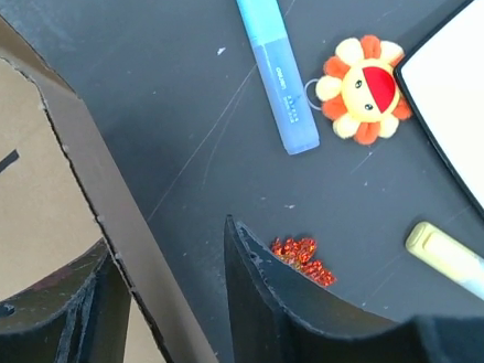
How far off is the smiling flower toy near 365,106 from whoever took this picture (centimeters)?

27.0 centimeters

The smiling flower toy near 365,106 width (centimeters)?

5.0 centimeters

